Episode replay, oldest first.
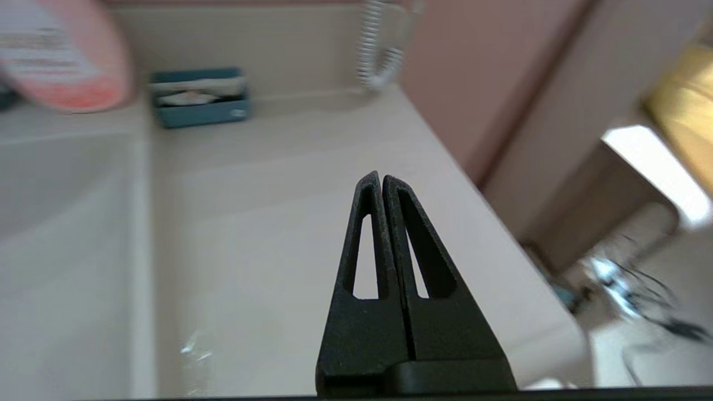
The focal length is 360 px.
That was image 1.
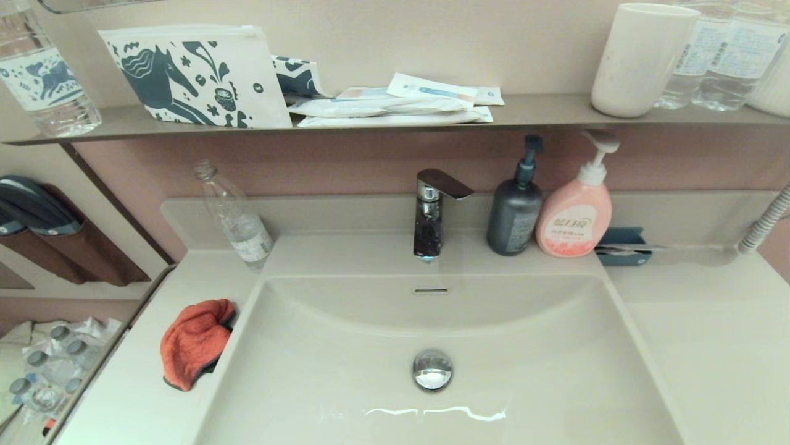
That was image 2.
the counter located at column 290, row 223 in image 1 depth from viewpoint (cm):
41.3
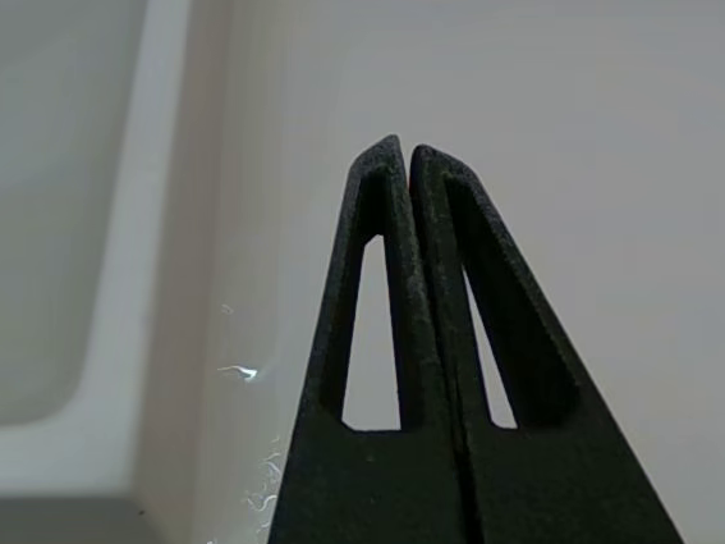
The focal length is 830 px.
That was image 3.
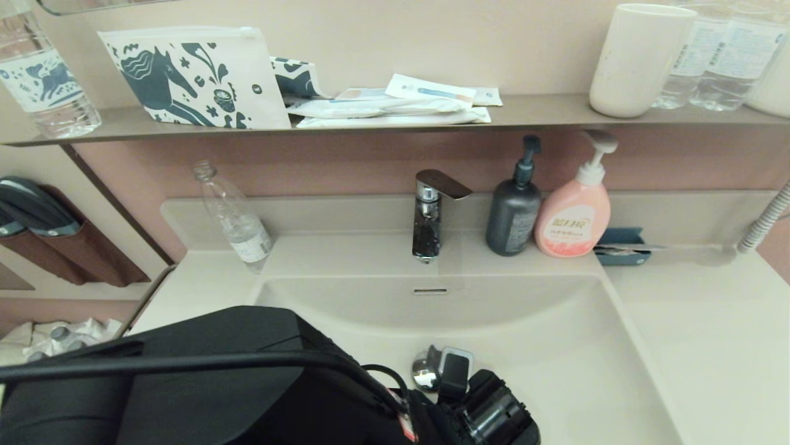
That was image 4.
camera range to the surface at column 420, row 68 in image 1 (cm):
63.2
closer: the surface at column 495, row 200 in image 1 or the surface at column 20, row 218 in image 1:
surface at column 20, row 218 in image 1
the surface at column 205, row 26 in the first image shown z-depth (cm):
44.3
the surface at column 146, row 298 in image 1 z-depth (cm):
28.5
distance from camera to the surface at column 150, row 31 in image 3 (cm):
26.6
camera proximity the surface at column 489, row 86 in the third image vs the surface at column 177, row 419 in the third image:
surface at column 177, row 419 in the third image
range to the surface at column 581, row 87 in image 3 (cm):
32.8
